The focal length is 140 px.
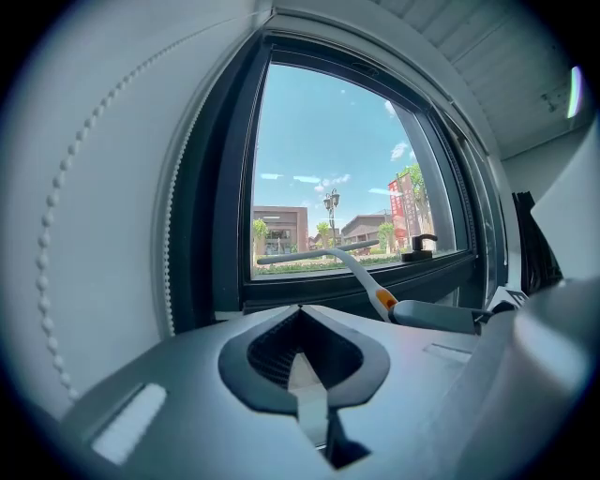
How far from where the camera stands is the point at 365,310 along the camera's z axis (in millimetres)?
175

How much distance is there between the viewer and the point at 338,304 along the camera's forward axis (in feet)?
0.541

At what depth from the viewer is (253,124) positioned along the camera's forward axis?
194 mm

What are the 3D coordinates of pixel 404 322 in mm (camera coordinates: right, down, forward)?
(86, 71, 91)

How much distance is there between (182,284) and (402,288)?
29.9 cm

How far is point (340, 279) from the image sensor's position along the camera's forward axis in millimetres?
181

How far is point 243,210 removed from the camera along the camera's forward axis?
17.0cm

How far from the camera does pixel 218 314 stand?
130 millimetres

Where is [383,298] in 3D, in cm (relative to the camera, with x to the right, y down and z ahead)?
(8.2, 6.1, 12.1)

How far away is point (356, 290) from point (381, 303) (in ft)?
0.206

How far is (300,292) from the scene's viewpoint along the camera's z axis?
0.166 metres

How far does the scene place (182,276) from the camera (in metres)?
0.104

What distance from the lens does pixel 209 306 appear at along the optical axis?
0.412ft

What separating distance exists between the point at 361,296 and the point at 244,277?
0.153m

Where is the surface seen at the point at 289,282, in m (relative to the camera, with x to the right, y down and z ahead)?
(-0.013, 0.054, 0.163)
